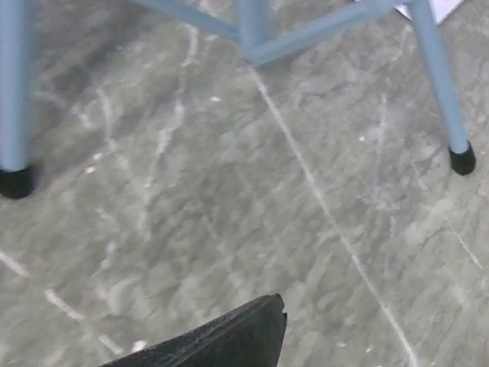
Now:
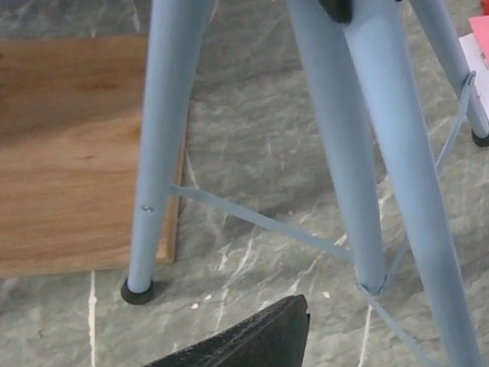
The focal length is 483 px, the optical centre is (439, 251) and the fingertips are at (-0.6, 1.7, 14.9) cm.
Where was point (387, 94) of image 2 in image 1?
out of view
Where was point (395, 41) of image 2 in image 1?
out of view
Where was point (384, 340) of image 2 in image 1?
[294, 108]
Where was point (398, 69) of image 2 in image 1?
out of view
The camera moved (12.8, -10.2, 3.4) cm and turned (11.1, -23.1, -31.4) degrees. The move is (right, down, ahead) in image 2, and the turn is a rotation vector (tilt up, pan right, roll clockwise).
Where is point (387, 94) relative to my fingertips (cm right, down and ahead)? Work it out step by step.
Match in image 1: out of view, so can't triangulate
Estimated depth ≈ 14.2 cm
Right of the camera = (x − centre x) × depth ÷ focal length = (387 − 439) × 14.2 ÷ 483 = -1.5 cm
Down from the camera = (y − centre y) × depth ÷ focal length = (94 − 251) × 14.2 ÷ 483 = -4.6 cm
From the fingertips = (right, down, depth) − fingertips = (-1.5, -4.6, 14.2) − (-0.6, 1.7, 14.9) = (-0.9, -6.3, -0.7) cm
Between the fingers? no
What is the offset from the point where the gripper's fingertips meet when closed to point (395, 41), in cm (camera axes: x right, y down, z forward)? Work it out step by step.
Match in image 1: out of view, so can't triangulate
Estimated depth ≈ 13.9 cm
Right of the camera = (x − centre x) × depth ÷ focal length = (395 − 439) × 13.9 ÷ 483 = -1.3 cm
Down from the camera = (y − centre y) × depth ÷ focal length = (41 − 251) × 13.9 ÷ 483 = -6.0 cm
From the fingertips = (right, down, depth) − fingertips = (-1.3, -6.0, 13.9) − (-0.6, 1.7, 14.9) = (-0.7, -7.7, -1.0) cm
Between the fingers? no
